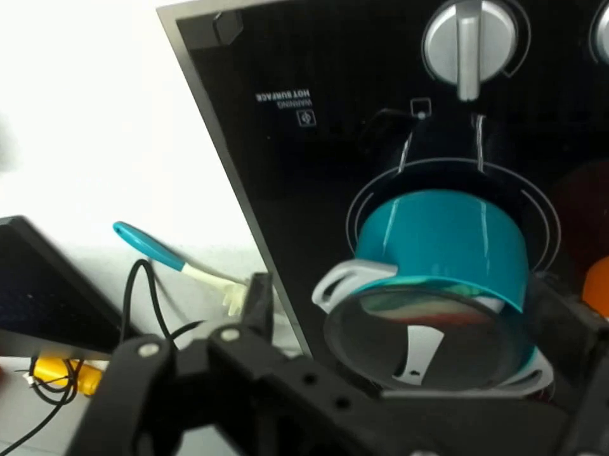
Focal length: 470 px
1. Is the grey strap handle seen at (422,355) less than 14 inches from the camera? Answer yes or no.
yes
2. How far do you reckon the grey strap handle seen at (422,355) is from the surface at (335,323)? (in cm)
5.3
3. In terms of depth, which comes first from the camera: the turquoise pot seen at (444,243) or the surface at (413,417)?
surface at (413,417)
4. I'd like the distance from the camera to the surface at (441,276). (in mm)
236
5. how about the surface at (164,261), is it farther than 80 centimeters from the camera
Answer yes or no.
no
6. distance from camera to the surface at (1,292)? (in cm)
55.5
